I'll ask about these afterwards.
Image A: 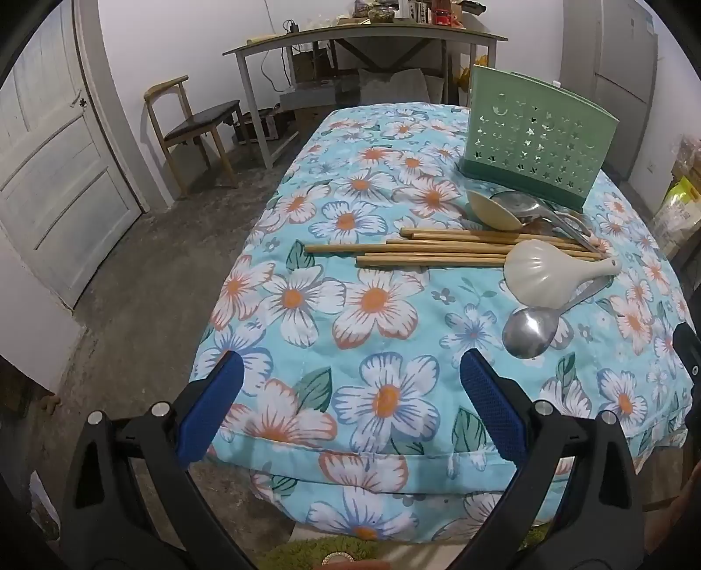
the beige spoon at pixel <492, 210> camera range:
204 mm
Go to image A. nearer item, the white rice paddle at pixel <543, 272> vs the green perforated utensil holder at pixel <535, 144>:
the white rice paddle
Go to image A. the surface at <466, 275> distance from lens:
195 mm
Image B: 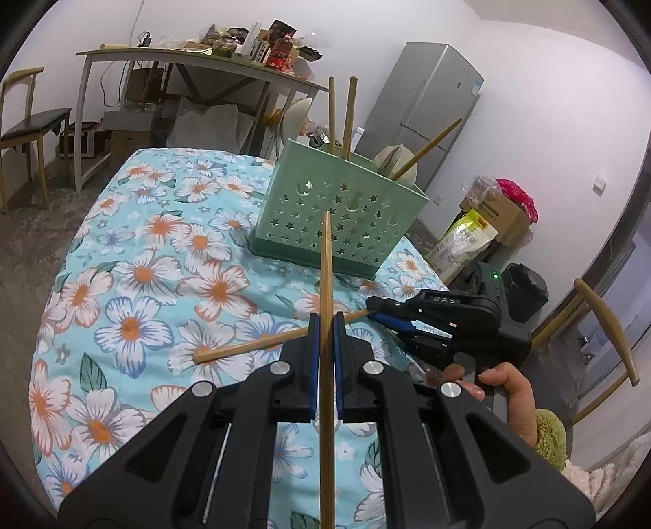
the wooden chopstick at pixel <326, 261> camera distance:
147 mm
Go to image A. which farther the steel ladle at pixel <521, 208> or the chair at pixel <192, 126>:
the chair
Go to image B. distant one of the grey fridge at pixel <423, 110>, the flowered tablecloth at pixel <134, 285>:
the grey fridge
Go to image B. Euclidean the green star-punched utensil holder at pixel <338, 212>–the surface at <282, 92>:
2065 mm
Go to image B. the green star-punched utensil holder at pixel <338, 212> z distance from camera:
275 mm
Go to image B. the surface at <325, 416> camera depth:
93 mm
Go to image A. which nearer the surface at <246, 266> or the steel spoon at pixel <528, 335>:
the steel spoon at pixel <528, 335>
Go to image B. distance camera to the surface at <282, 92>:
1768 mm
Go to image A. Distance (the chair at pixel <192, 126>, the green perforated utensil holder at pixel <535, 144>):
1366 mm
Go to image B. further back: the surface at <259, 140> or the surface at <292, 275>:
the surface at <259, 140>
